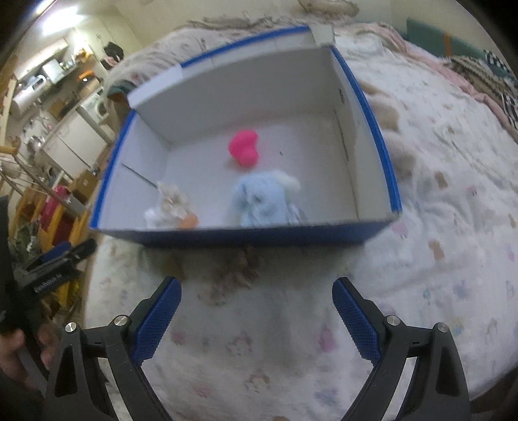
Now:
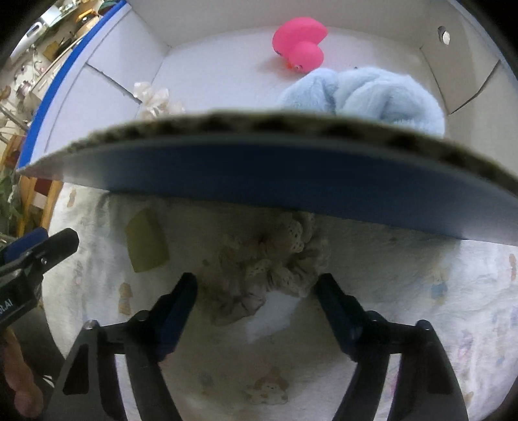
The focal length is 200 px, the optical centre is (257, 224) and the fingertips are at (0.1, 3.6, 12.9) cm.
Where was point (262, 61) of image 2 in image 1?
[227, 159]
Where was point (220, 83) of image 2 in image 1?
[205, 176]
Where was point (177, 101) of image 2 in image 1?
[182, 189]
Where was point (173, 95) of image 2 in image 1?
[178, 185]
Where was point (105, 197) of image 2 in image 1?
[142, 249]
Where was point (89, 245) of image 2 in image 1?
[132, 277]
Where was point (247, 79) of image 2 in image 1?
[219, 171]
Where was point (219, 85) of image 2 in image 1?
[204, 178]
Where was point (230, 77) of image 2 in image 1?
[210, 172]
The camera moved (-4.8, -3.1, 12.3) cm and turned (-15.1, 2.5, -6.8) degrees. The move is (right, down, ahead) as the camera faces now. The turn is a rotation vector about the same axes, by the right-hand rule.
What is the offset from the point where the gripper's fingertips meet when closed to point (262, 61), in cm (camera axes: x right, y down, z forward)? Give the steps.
Same point in image 1: (227, 159)
Lens distortion: too large to triangulate
Depth by eye ≈ 13.8 cm
Right of the camera ≈ 0.4 cm
Down from the camera ≈ -15.1 cm
Offset = (right, down, depth) - fingertips = (0.4, -15.1, 13.8) - (0.1, 3.6, 12.9) = (0.3, -18.7, 0.9) cm
Is that point where the fingertips would close? no
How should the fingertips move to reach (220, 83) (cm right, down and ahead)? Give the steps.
Same point in image 1: (205, 176)
Lens distortion: too large to triangulate
Depth by eye ≈ 14.6 cm
Right of the camera ≈ -3.4 cm
Down from the camera ≈ -12.9 cm
Offset = (right, down, depth) - fingertips = (-3.4, -12.9, 14.6) - (0.1, 3.6, 12.9) = (-3.5, -16.5, 1.7) cm
Is that point where the fingertips would close? no
